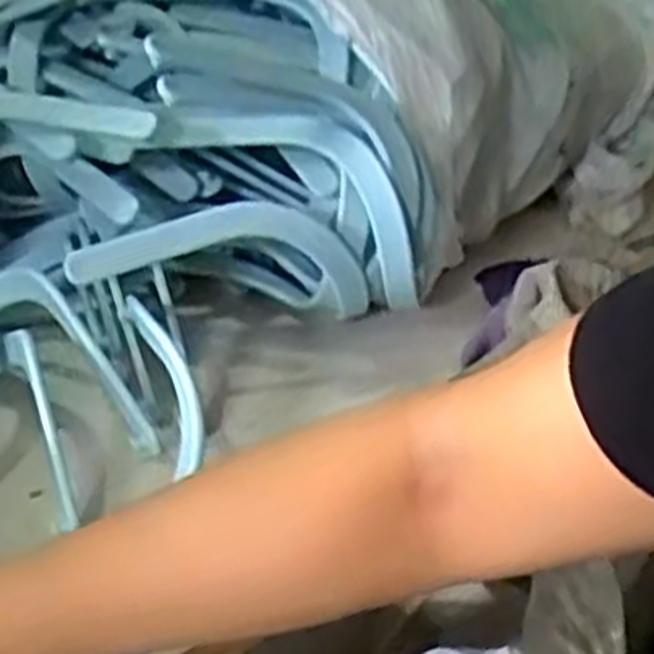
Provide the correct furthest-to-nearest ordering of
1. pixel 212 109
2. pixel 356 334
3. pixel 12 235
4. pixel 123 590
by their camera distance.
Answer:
1. pixel 12 235
2. pixel 356 334
3. pixel 212 109
4. pixel 123 590

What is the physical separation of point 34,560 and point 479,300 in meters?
0.456

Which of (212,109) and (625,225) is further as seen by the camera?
(625,225)

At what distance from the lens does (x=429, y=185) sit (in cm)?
72.1

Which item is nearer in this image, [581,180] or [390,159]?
[390,159]

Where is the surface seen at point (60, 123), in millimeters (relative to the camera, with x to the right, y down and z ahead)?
(-170, -129, 689)

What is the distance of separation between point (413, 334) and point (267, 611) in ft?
1.191

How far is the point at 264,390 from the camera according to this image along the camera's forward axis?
2.257 ft

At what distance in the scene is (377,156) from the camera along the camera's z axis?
69.5 cm

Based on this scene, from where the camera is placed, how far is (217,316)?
777mm

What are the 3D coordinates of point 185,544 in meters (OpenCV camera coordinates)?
(-0.057, 0.088, 0.421)

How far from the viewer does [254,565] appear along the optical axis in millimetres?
417

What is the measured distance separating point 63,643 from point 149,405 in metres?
0.247

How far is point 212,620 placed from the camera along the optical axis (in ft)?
1.376

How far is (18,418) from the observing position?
65.5cm

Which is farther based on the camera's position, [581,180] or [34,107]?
[581,180]

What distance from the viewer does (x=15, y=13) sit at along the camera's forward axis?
776 mm

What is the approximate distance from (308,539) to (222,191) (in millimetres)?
411

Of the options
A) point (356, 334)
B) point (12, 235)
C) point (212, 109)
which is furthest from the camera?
point (12, 235)

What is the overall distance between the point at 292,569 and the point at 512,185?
1.596ft

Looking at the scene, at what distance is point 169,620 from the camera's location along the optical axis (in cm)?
41.6

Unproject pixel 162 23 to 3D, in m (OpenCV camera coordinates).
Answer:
(-0.121, -0.221, 0.800)

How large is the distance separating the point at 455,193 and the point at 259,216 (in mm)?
147
